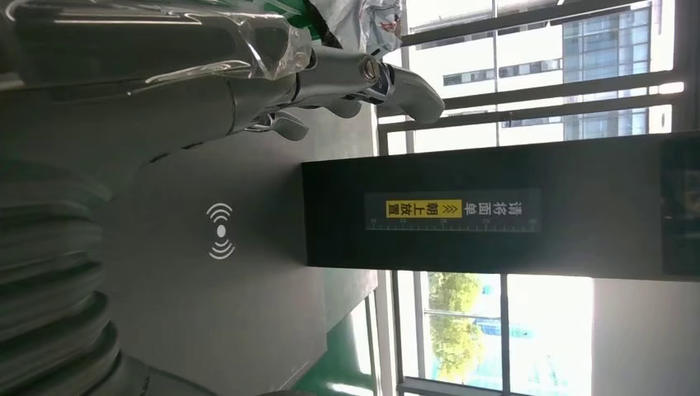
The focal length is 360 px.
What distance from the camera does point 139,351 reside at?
0.803ft
